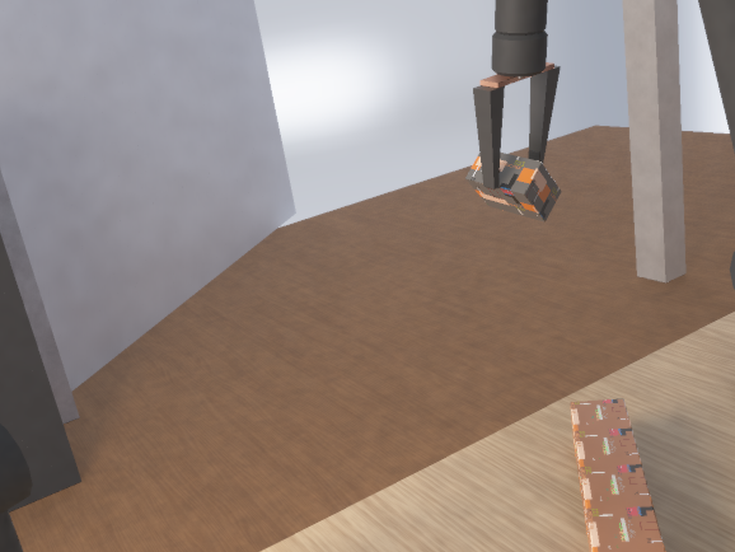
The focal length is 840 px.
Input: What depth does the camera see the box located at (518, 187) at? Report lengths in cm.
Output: ~95.4cm
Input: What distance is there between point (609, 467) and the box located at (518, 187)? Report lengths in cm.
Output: ~41.5cm
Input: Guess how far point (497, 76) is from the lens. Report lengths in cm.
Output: ~92.4cm
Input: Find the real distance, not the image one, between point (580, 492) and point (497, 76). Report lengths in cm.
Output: ~46.9cm
